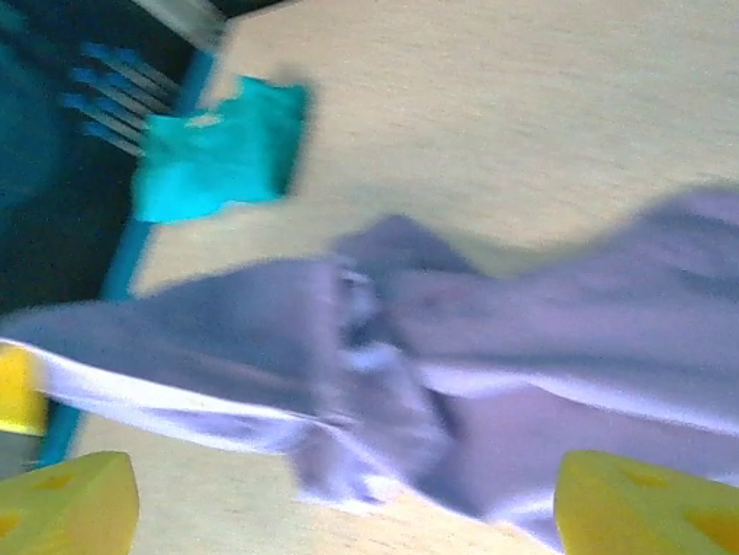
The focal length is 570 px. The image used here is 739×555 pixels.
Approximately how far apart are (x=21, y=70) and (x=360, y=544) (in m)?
0.641

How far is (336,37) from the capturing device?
2.041 ft

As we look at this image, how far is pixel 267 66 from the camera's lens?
26.87 inches

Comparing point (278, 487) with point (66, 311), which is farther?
point (278, 487)

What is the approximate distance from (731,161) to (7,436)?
16.17 inches

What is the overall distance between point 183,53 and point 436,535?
0.725 metres

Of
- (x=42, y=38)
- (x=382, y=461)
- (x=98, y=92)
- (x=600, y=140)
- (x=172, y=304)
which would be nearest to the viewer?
(x=172, y=304)

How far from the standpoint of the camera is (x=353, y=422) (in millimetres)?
317

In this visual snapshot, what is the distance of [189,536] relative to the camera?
500 mm

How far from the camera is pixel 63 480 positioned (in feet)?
0.257

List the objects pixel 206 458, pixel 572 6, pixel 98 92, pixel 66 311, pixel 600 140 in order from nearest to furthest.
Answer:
pixel 66 311 < pixel 600 140 < pixel 572 6 < pixel 206 458 < pixel 98 92

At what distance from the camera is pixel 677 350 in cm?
27.6

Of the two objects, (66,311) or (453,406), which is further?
(453,406)

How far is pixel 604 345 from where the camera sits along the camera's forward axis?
0.300m

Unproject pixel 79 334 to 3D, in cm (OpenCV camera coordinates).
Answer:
(-13.1, 2.6, 24.9)

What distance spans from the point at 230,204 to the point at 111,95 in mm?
283

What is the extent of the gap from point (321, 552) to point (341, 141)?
14.33 inches

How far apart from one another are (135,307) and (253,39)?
0.552 m

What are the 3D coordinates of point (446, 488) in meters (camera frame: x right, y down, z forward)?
(0.042, 0.117, 0.318)

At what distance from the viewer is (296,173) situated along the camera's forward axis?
58.2 cm

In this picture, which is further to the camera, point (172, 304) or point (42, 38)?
point (42, 38)

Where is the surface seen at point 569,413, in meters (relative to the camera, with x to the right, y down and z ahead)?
(0.103, 0.070, 0.301)

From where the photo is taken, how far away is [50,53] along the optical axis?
0.663 metres
